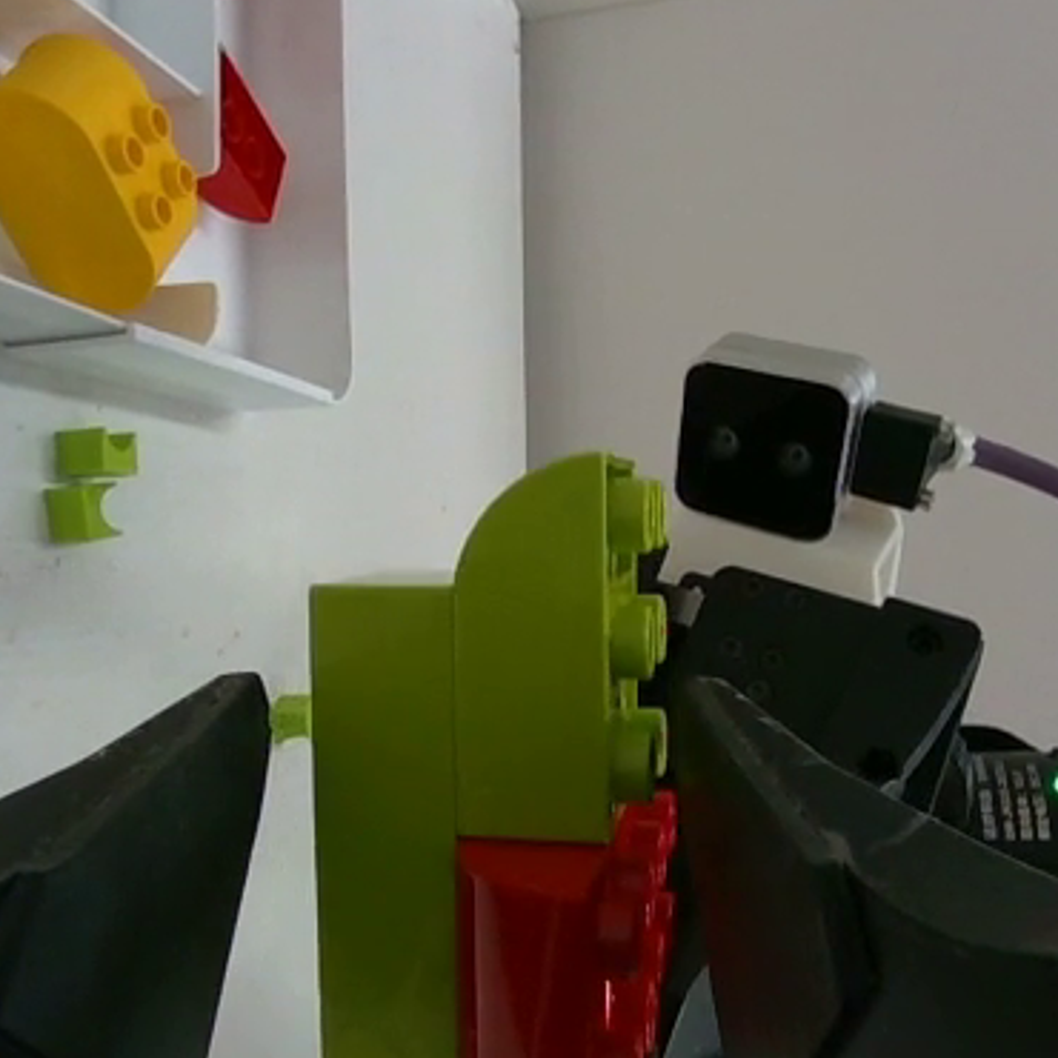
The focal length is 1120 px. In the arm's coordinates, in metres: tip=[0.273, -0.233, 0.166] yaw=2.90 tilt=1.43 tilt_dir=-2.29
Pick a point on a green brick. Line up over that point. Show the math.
Green brick: at (381, 633)
Spot straight below the gripper: (485, 698)
Gap right in the picture: about -0.015 m
Gap up in the picture: about 0.007 m
Picture right, in the arm's axes = (cos(yaw), sin(yaw)) = (cos(2.90), sin(2.90)) = (-0.971, 0.239)
Picture up, in the arm's axes = (-sin(yaw), cos(yaw)) = (-0.239, -0.971)
Move = gap right * picture right + gap up * picture up = -0.015 * (-0.971, 0.239) + 0.007 * (-0.239, -0.971) = (0.013, -0.010) m
Goal = tip + move = (0.273, -0.233) + (0.013, -0.010) = (0.286, -0.243) m
Length of the move = sqrt(0.013^2 + (-0.010)^2) = 0.016 m
Already lined up (within 0.02 m)? 0.016 < 0.02, so yes
